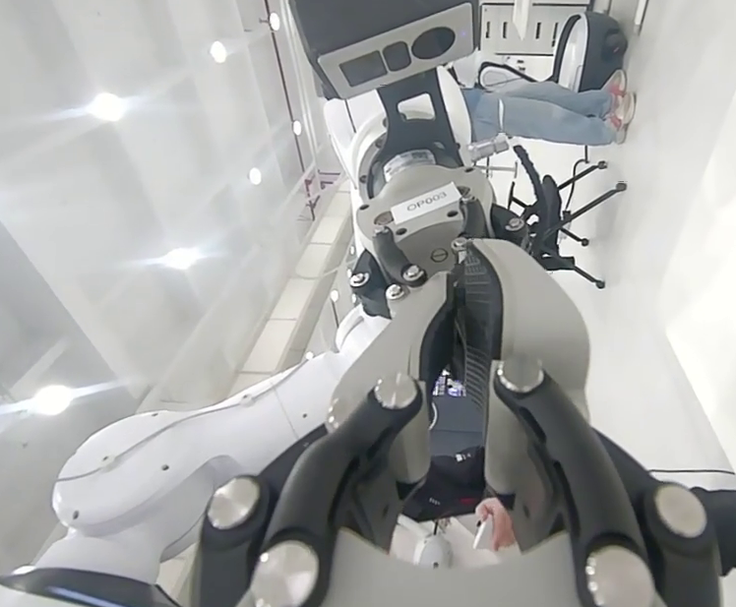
(1) Distance of the point at 166,53 from the lens, in feet?
Solution: approximately 15 ft
(2) Distance of the point at 11,157 from the lens, in feet?
Solution: approximately 12 ft
(3) Distance of the point at 308,164 from the lens, in feet?
Solution: approximately 22 ft
(4) Distance of the point at 599,84 from the lens, in feet?
Solution: approximately 7 ft
